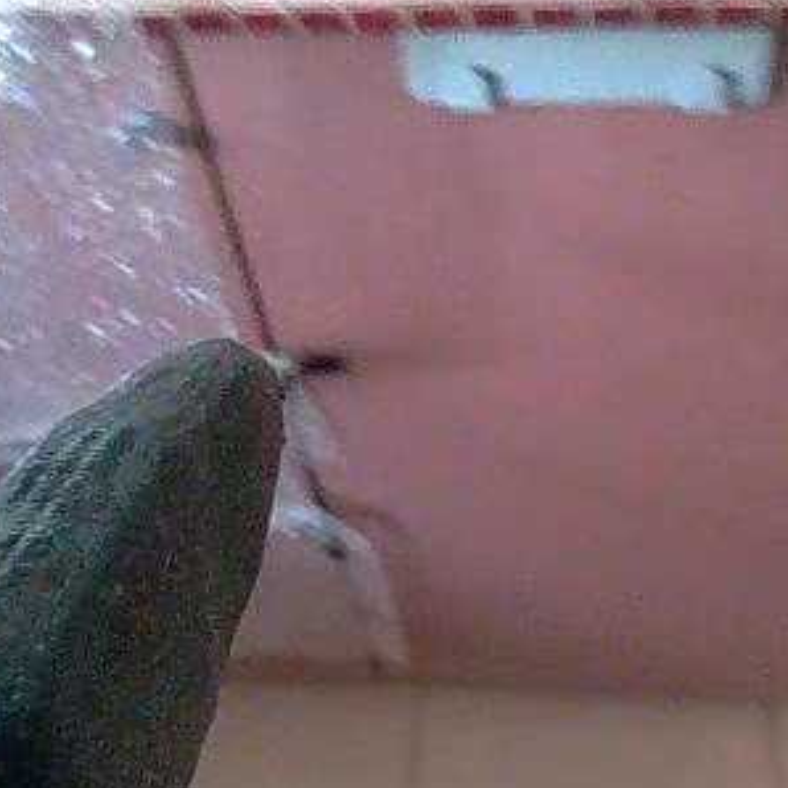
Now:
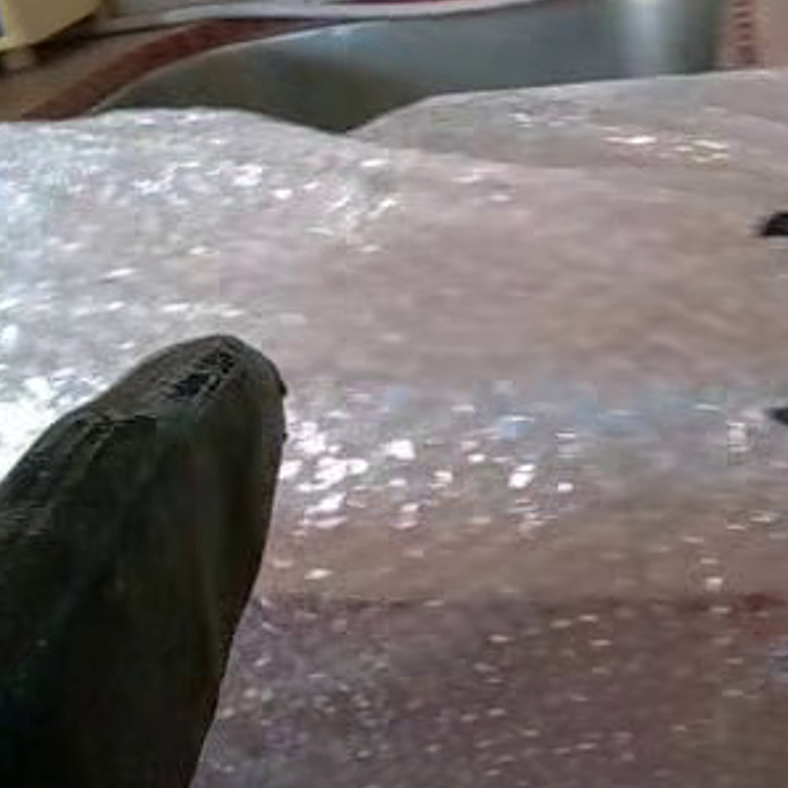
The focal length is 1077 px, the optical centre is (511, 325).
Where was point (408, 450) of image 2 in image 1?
out of view
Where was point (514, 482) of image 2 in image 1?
out of view
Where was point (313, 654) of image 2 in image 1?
out of view
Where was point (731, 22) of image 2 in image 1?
out of view
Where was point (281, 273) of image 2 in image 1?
out of view
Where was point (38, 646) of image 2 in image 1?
on the gripper
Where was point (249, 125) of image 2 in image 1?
out of view
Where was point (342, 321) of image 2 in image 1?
out of view
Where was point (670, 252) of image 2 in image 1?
out of view
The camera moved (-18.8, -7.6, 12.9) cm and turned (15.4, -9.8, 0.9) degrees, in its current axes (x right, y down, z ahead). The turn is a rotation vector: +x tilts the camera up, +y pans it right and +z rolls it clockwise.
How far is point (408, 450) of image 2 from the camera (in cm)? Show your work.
Match in image 1: out of view, so can't triangulate
Estimated depth ≈ 26.3 cm
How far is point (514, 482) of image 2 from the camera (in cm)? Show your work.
Match in image 1: out of view, so can't triangulate
Estimated depth ≈ 25.7 cm
